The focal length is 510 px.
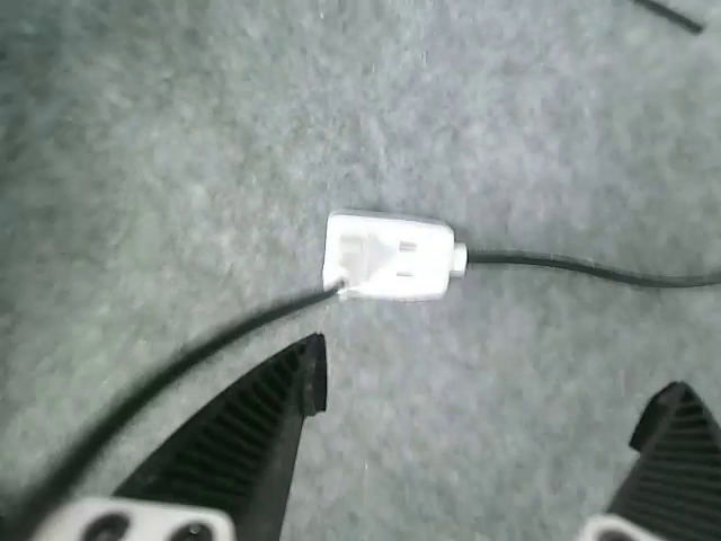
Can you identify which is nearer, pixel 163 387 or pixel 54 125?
pixel 54 125

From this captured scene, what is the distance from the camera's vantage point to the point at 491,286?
221 mm

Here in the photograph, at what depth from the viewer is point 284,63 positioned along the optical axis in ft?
0.62

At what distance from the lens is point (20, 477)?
237 mm

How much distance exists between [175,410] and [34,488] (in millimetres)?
81

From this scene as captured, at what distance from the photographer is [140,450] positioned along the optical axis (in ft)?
0.78

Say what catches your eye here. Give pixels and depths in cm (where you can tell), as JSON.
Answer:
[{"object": "white socket block", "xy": [389, 257], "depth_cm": 19.5}, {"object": "black cord", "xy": [586, 269]}]

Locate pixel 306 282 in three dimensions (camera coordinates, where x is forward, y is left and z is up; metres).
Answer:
(0.216, 0.027, -0.005)

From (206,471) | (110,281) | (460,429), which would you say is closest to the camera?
(206,471)

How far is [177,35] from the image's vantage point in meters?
0.18

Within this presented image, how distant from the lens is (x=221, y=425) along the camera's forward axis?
0.09 metres

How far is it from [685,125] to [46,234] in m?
0.26

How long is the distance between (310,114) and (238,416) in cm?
13.3

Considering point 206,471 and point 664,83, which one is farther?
point 664,83

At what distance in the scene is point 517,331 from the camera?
22.9cm

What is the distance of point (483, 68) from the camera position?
0.19 metres

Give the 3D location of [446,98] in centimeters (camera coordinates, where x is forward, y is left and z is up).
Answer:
(19.6, -2.9, 6.7)

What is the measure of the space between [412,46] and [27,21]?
0.454ft
